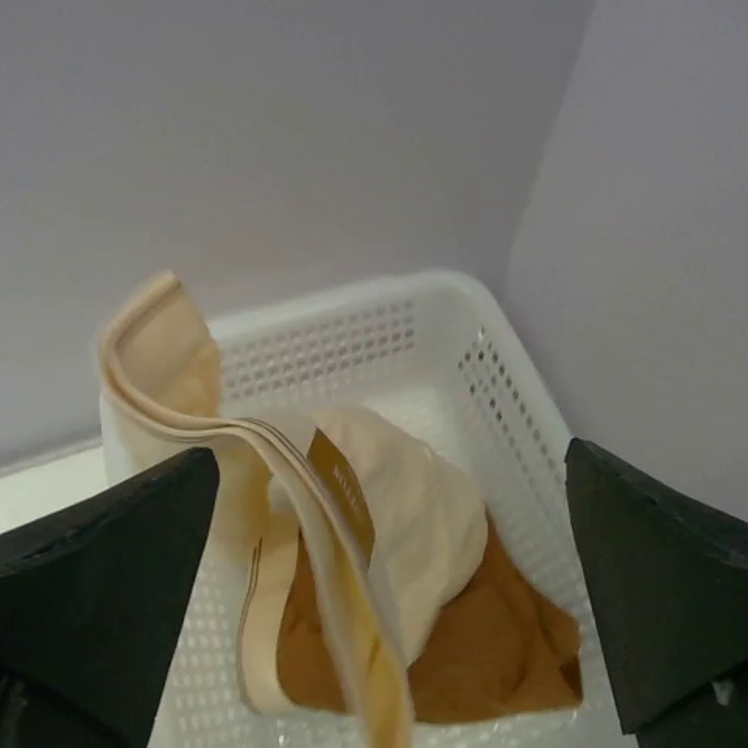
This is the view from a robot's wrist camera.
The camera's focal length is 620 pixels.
Operator question: is the orange-brown garment seen at 504,655 to the gripper's left in this view?
Answer:
No
